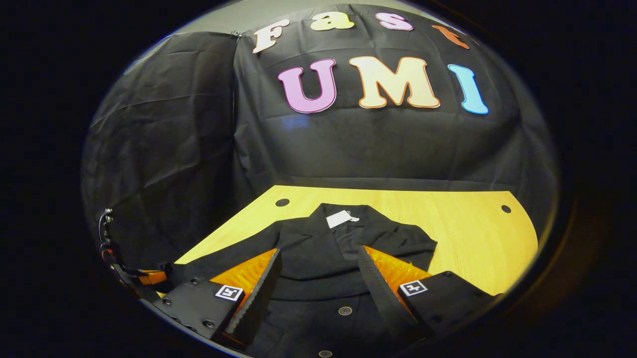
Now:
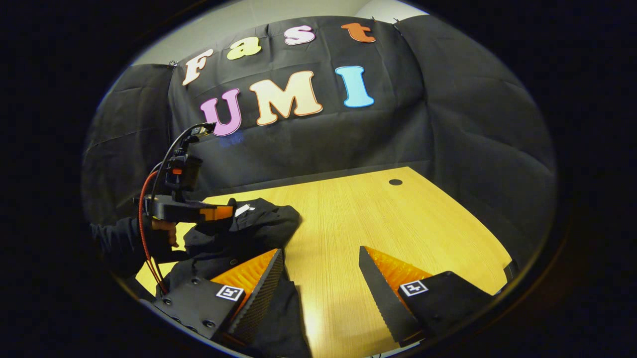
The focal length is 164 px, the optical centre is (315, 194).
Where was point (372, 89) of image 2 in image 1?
[485, 97]
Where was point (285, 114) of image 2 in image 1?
[397, 101]
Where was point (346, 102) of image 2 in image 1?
[464, 104]
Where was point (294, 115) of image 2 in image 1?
[407, 104]
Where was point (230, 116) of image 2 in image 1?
[321, 90]
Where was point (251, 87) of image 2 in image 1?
[351, 61]
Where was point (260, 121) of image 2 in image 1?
[363, 102]
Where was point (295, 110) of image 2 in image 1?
[409, 98]
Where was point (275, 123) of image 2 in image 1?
[382, 108]
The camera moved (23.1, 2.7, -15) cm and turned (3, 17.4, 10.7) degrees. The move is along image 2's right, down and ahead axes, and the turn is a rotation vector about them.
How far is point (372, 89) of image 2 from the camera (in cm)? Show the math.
Match in image 1: (485, 97)
Lens distortion: too large to triangulate
Estimated depth ≈ 65.6 cm
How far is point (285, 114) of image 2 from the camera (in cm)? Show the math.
Match in image 1: (397, 101)
Lens distortion: too large to triangulate
Estimated depth ≈ 74.1 cm
